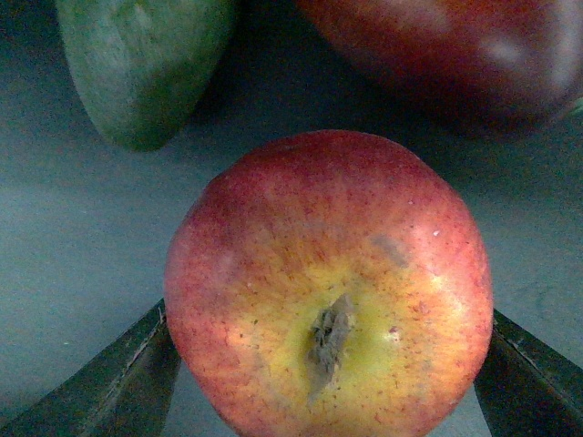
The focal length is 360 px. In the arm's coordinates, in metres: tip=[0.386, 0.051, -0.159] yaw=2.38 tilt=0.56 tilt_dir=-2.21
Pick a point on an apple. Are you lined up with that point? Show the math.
Apple: at (329, 291)
Where the gripper would land: (320, 304)
Gap right in the picture ≈ 0.001 m
Gap up in the picture ≈ 0.011 m
Picture right, in the arm's axes = (cos(yaw), sin(yaw)) = (cos(2.38), sin(2.38)) = (-0.724, 0.690)
Picture up, in the arm's axes = (-sin(yaw), cos(yaw)) = (-0.690, -0.724)
Move = gap right × picture right + gap up × picture up = 0.001 × (-0.724, 0.690) + 0.011 × (-0.690, -0.724) = (-0.008, -0.007) m
Goal = tip + move = (0.386, 0.051) + (-0.008, -0.007) = (0.378, 0.044) m
Length of the move = √((-0.008)² + (-0.007)²) = 0.011 m
Lined up (within 0.02 m)? 0.011 < 0.02, so yes
